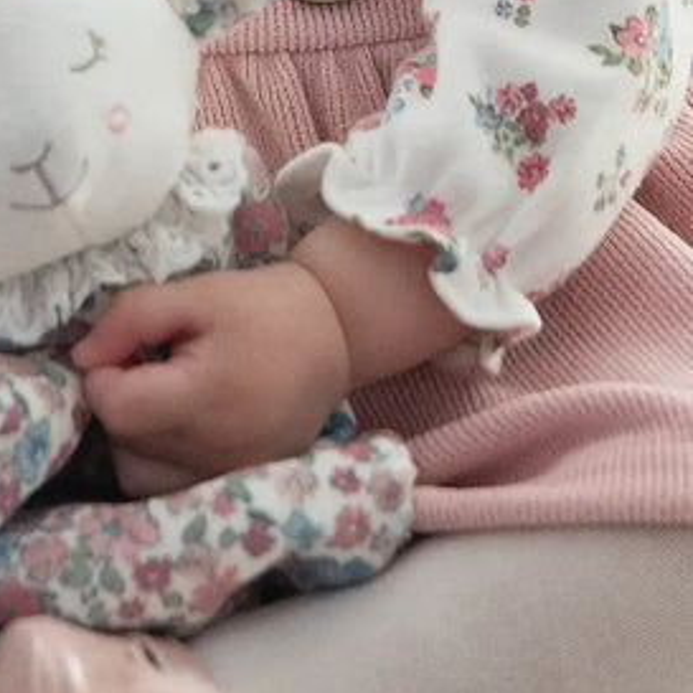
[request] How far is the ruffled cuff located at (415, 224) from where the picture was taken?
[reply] Depth: 90.5 cm.
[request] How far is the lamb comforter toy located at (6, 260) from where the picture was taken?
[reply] Depth: 86.9 cm.
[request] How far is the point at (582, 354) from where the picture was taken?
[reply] Depth: 94.6 cm.
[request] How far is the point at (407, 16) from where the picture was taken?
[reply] Depth: 97.5 cm.
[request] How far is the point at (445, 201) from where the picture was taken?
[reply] Depth: 91.3 cm.
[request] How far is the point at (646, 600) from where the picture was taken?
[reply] Depth: 87.0 cm.
